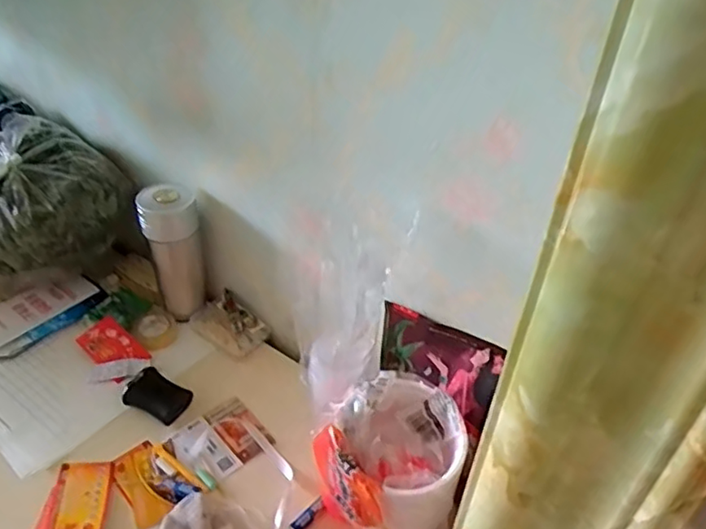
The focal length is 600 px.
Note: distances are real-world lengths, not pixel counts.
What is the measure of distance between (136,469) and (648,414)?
1.796ft

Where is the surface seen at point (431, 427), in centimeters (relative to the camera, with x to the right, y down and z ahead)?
(7.4, 15.4, 57.3)

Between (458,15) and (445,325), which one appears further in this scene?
(445,325)

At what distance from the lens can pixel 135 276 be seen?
82.2 centimetres

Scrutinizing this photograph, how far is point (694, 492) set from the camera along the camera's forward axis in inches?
10.75

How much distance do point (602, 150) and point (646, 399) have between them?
0.12m

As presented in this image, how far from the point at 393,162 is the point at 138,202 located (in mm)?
343

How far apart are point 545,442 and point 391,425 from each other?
11.62 inches

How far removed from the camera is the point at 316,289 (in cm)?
57.5

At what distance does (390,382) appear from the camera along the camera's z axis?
0.57 m

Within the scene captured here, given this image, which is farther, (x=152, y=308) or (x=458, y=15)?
(x=152, y=308)

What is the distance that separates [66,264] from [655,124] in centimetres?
75.6

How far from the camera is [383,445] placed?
0.55 meters

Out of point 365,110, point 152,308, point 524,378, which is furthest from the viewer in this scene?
point 152,308

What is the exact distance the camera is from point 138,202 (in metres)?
0.72

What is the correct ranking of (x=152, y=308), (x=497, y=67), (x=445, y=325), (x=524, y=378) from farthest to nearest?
(x=152, y=308) → (x=445, y=325) → (x=497, y=67) → (x=524, y=378)

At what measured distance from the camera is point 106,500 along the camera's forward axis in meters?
0.61

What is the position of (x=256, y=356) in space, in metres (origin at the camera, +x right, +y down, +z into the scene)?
(-0.125, 0.118, 0.771)

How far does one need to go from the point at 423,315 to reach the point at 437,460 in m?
0.15

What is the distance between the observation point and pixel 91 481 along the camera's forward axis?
62.7cm

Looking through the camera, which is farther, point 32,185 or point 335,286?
point 32,185

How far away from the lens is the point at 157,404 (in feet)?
2.26

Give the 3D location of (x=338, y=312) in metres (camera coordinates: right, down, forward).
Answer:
(-0.014, 0.046, 0.581)
